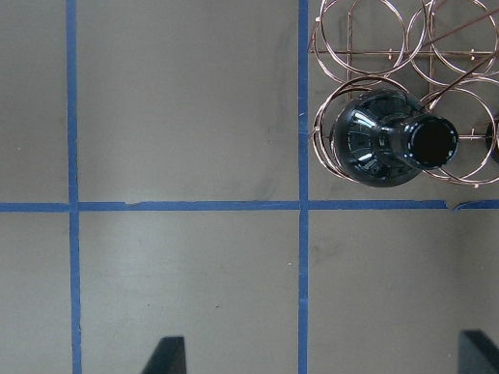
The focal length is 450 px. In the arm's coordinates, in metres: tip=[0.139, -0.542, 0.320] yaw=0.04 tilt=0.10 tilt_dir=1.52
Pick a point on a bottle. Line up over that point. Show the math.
Bottle: at (385, 139)
Spot straight below the gripper: (296, 235)
Offset right in the picture ≈ 0.051 m
Offset up in the picture ≈ 0.083 m
Picture right, in the arm's axes = (cos(yaw), sin(yaw)) = (cos(0.04), sin(0.04)) = (0.999, 0.040)
Picture up, in the arm's axes = (-sin(yaw), cos(yaw)) = (-0.040, 0.999)
Move = offset right × picture right + offset up × picture up = 0.051 × (0.999, 0.040) + 0.083 × (-0.040, 0.999) = (0.048, 0.085) m
Target = tip + move = (0.139, -0.542) + (0.048, 0.085) = (0.187, -0.457) m
Length of the move = √(0.048² + 0.085²) = 0.098 m
Lined up before moving (within 0.02 m)? 0.098 ≥ 0.02, so no
